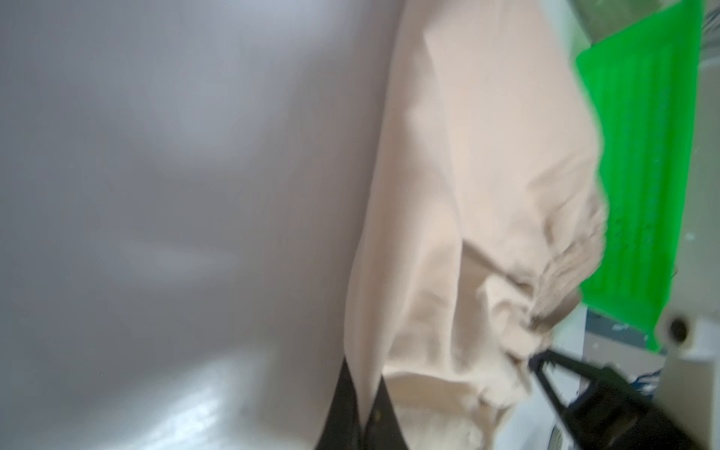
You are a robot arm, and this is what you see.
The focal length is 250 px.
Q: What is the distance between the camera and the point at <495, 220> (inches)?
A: 7 in
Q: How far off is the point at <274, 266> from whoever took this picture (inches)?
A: 4 in
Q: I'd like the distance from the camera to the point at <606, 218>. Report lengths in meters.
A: 0.28 m
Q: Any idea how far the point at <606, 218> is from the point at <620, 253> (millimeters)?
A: 37 mm
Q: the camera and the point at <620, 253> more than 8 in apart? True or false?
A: true
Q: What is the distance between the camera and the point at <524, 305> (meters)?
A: 0.22 m
